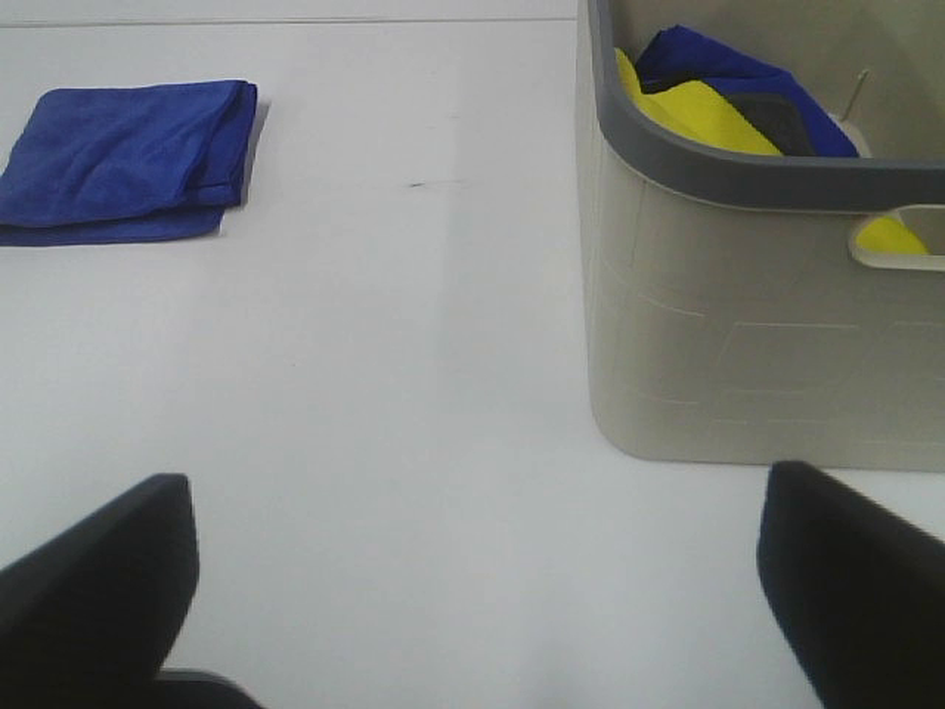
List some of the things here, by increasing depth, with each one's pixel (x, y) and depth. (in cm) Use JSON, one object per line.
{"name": "beige plastic bin", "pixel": [734, 313], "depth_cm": 28.6}
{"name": "yellow cloth", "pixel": [693, 110], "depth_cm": 45.9}
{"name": "black object", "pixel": [774, 115], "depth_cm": 46.6}
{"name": "folded blue cloth", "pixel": [768, 96], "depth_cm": 49.5}
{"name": "folded blue cloth", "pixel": [152, 163], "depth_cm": 53.4}

